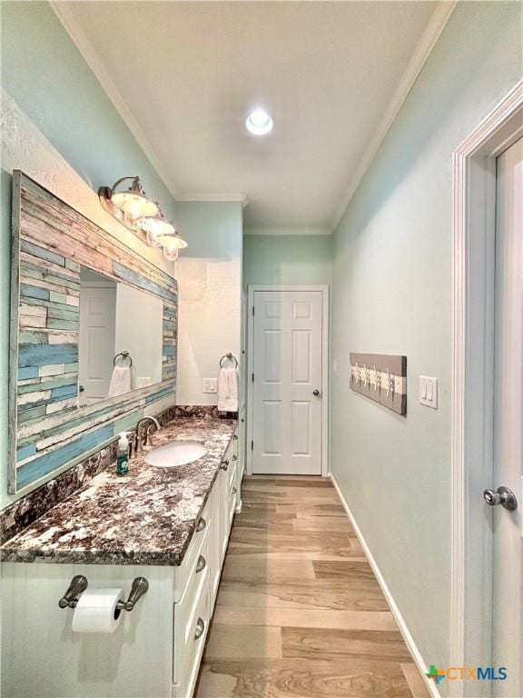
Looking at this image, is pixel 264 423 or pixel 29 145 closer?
pixel 29 145

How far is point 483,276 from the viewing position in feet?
3.04

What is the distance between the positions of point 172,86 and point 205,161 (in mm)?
558

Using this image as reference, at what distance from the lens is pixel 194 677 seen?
1.06m

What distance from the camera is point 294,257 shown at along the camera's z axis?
9.98 ft

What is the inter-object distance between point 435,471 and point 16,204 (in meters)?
1.66

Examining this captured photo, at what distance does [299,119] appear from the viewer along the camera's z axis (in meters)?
1.54

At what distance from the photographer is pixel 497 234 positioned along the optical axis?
3.01 feet

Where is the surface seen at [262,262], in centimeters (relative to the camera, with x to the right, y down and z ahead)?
(1, -92, 304)

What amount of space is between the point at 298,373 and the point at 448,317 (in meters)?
2.10

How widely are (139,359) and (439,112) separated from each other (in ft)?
5.84

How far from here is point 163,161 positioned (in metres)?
1.92

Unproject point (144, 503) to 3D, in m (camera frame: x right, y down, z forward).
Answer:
(-0.41, 0.55, 1.01)

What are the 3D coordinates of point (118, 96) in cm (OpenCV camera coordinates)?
(-70, -123, 140)

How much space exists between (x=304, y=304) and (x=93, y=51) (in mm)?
2330

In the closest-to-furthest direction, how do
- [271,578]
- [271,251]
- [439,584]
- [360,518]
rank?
[439,584], [271,578], [360,518], [271,251]

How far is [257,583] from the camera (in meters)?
1.66

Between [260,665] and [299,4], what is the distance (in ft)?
8.47

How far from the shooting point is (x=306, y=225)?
116 inches

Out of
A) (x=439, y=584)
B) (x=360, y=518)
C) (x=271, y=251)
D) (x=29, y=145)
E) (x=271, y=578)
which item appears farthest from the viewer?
(x=271, y=251)

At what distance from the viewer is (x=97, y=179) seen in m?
1.29

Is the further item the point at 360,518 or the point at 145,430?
the point at 360,518

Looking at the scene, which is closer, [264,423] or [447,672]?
[447,672]
